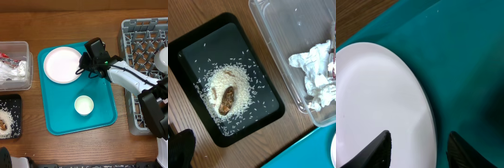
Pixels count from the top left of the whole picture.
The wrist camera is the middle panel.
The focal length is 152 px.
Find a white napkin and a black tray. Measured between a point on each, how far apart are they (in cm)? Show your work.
White napkin: pixel (316, 74), depth ≈ 33.7 cm
Black tray: pixel (204, 49), depth ≈ 36.9 cm
Offset in the image plane ≈ 27.1 cm
Depth offset = 36.9 − 33.7 = 3.2 cm
Straight-line distance = √(offset in the image plane² + depth offset²) = √(27.1² + 3.2²) = 27.3 cm
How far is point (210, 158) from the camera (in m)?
0.393
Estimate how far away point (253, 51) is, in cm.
37.4
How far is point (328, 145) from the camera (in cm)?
40.0
